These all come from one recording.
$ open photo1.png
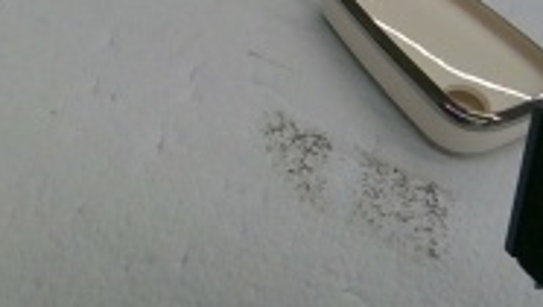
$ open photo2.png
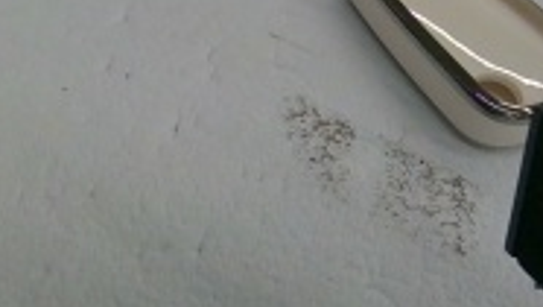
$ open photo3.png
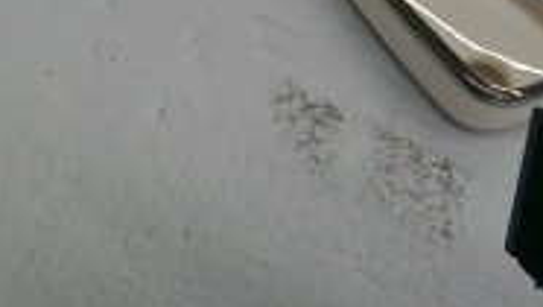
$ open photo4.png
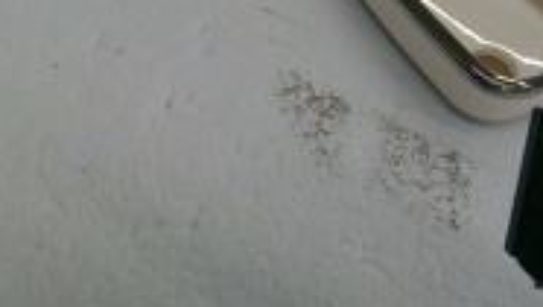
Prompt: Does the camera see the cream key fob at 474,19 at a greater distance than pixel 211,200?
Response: yes

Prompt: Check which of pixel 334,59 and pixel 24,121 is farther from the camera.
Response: pixel 334,59

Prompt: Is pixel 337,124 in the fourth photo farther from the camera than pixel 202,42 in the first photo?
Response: no

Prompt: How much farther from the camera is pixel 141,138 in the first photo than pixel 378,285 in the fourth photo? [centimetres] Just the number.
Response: 2.5

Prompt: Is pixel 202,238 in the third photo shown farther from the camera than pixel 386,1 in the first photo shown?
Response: no

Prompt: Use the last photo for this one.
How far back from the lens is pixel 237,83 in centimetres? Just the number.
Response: 16.6

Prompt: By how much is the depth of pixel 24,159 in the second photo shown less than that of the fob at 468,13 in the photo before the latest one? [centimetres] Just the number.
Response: 2.6

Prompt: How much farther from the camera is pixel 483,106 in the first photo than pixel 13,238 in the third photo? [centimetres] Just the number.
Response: 3.9

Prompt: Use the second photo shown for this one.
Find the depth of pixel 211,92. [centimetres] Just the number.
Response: 17.1

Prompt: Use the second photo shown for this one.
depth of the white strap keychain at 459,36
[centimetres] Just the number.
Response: 17.7

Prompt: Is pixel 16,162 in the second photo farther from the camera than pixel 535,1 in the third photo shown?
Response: no

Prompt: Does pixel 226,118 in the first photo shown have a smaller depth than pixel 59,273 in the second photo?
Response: no

